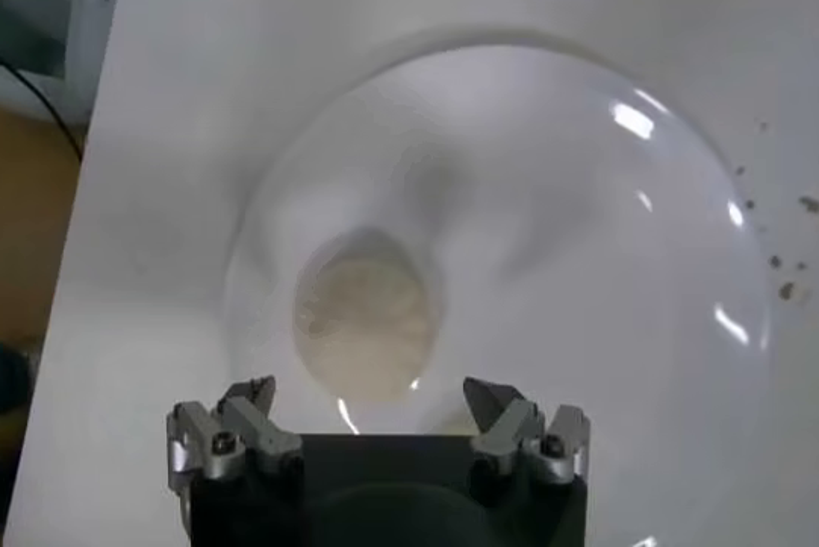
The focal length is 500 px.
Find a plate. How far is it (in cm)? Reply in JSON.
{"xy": [495, 226], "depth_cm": 30.0}
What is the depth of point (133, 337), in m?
0.299
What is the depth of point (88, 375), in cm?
29.8
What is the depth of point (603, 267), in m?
0.304
